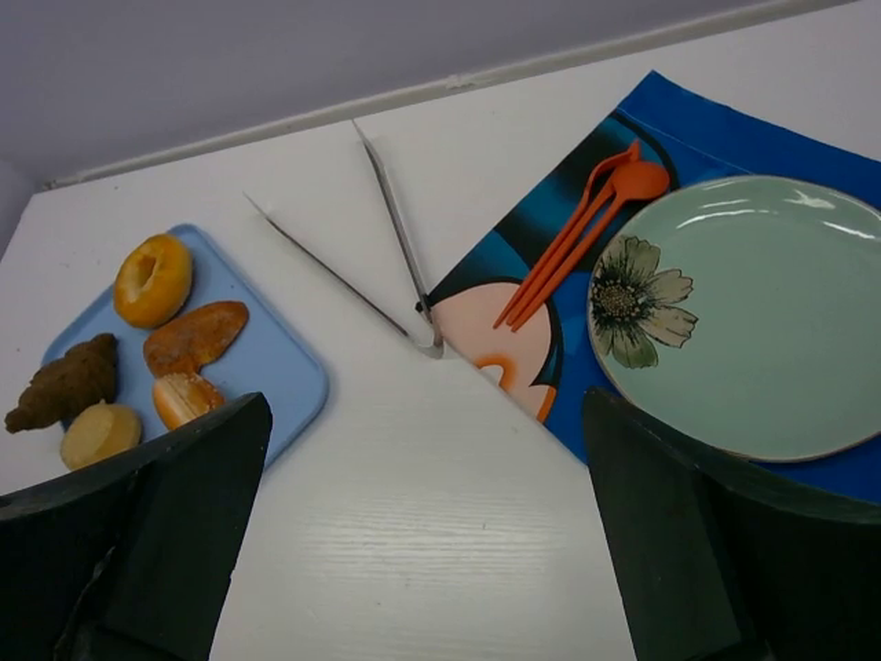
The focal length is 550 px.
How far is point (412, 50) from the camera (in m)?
0.546
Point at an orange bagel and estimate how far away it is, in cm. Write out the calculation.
Location: (154, 278)
Edge pixels: (120, 316), (186, 250)
Apparent size = √((186 - 120)² + (316 - 250)²) = 93 px
True size ≈ 8.7 cm
Distance = focal length × true size / apparent size = 550 × 8.7 / 93 = 51.5 cm
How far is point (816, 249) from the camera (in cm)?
35.0
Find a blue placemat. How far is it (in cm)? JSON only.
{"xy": [705, 141], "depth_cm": 41.4}
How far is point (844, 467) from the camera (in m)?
0.299
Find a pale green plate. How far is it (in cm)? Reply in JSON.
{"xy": [735, 296], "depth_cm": 35.5}
